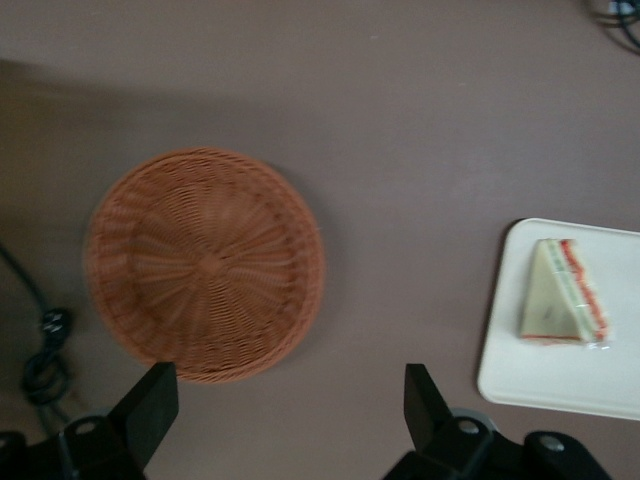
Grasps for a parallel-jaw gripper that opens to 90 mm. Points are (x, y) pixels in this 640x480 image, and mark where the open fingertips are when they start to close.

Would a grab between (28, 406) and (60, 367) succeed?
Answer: Yes

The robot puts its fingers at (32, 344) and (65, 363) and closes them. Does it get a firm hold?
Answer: Yes

